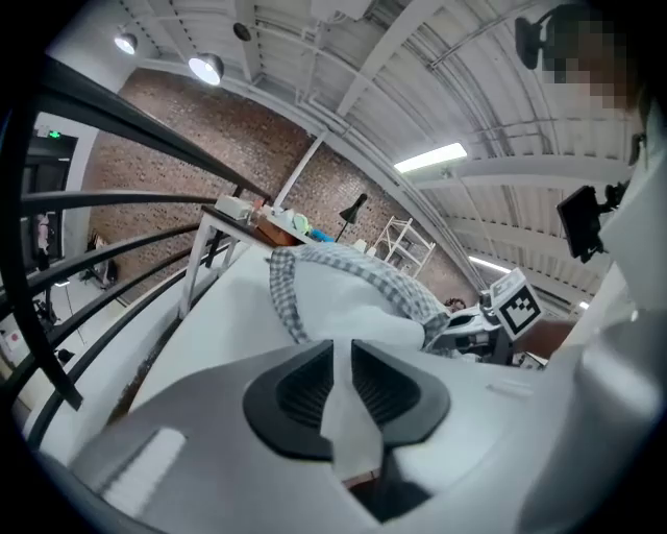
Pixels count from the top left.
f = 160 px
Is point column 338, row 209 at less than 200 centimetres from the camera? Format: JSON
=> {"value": false}
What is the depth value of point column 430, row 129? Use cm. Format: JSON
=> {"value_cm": 165.0}
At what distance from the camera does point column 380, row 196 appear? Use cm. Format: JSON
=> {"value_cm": 318.7}
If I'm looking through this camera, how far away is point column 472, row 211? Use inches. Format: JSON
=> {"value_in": 104.7}
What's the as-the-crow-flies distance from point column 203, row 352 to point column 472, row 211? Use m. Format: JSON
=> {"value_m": 4.109}
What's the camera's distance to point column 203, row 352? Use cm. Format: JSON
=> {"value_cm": 13.5}
